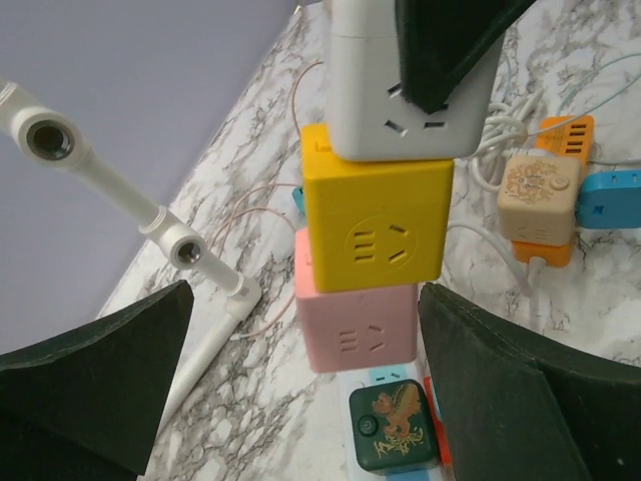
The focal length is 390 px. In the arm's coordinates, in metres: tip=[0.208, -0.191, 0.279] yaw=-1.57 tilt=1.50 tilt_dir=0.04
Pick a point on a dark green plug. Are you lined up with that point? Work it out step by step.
Dark green plug: at (395, 438)
Going straight down, the gripper lands at: (382, 361)
Gap right in the picture ≈ -0.026 m (as if seen from straight overhead; perspective puts the point's pixel right of the landing spot)
Gap up in the picture ≈ -0.024 m
Picture right, in the arm's axes = (cos(yaw), sin(yaw)) = (cos(-1.57), sin(-1.57)) = (0.001, -1.000)
Picture up, in the arm's axes = (-sin(yaw), cos(yaw)) = (1.000, 0.001)
Move = gap right * picture right + gap up * picture up = -0.026 * (0.001, -1.000) + (-0.024) * (1.000, 0.001) = (-0.024, 0.026) m
New position = tip + move = (0.208, -0.191) + (-0.024, 0.026) = (0.184, -0.165) m
Distance to move = sqrt((-0.024)^2 + 0.026^2) = 0.035 m
Lined up (within 0.02 m)? 0.035 >= 0.02, so no
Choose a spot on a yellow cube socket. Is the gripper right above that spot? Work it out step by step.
Yellow cube socket: at (377, 214)
Going straight down, the gripper lands at: (382, 361)
Gap right in the picture ≈ 0.030 m
Gap up in the picture ≈ 0.030 m
Picture right, in the arm's axes = (cos(yaw), sin(yaw)) = (cos(-1.57), sin(-1.57)) = (0.001, -1.000)
Picture up, in the arm's axes = (-sin(yaw), cos(yaw)) = (1.000, 0.001)
Move = gap right * picture right + gap up * picture up = 0.030 * (0.001, -1.000) + 0.030 * (1.000, 0.001) = (0.030, -0.030) m
New position = tip + move = (0.208, -0.191) + (0.030, -0.030) = (0.238, -0.221) m
Distance to move = sqrt(0.030^2 + (-0.030)^2) = 0.042 m
Lined up (within 0.02 m)? 0.042 >= 0.02, so no
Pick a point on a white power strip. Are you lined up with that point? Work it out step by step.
White power strip: at (375, 125)
Going straight down, the gripper lands at: (382, 361)
Gap right in the picture ≈ 0.042 m
Gap up in the picture ≈ 0.042 m
Picture right, in the arm's axes = (cos(yaw), sin(yaw)) = (cos(-1.57), sin(-1.57)) = (0.001, -1.000)
Picture up, in the arm's axes = (-sin(yaw), cos(yaw)) = (1.000, 0.001)
Move = gap right * picture right + gap up * picture up = 0.042 * (0.001, -1.000) + 0.042 * (1.000, 0.001) = (0.042, -0.042) m
New position = tip + move = (0.208, -0.191) + (0.042, -0.042) = (0.250, -0.233) m
Distance to move = sqrt(0.042^2 + (-0.042)^2) = 0.059 m
Lined up (within 0.02 m)? 0.059 >= 0.02, so no
